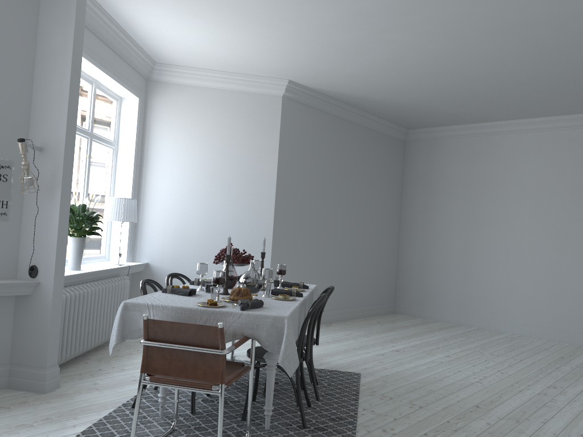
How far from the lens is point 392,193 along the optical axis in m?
9.06

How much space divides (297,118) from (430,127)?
117 inches

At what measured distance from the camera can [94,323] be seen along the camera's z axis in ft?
16.0

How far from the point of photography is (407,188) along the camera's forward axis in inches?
364

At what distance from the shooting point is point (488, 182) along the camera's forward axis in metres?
8.28

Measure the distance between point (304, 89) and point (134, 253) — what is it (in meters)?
3.14

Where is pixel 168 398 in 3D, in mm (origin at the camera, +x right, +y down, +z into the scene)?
(-943, 1381, 3882)

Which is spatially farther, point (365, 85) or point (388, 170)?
point (388, 170)

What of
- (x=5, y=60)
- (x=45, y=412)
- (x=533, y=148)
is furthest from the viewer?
(x=533, y=148)

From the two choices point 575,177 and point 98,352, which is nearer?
point 98,352

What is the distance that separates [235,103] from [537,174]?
15.6ft

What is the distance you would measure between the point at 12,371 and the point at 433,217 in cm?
692

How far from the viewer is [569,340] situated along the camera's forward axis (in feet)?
24.1

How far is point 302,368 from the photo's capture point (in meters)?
3.85

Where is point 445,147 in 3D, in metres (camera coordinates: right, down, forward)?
(2.69, -1.24, 8.81)

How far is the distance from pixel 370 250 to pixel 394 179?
57.2 inches

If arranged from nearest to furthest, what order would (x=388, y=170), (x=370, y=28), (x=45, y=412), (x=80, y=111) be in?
(x=45, y=412), (x=370, y=28), (x=80, y=111), (x=388, y=170)

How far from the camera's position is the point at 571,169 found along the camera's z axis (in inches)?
295

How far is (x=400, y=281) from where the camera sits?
9.20m

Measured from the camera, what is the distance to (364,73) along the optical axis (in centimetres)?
620

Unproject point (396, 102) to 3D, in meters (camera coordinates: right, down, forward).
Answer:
(1.54, -1.70, 7.38)

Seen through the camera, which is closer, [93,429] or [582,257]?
[93,429]

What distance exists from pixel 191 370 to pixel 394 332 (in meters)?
5.08
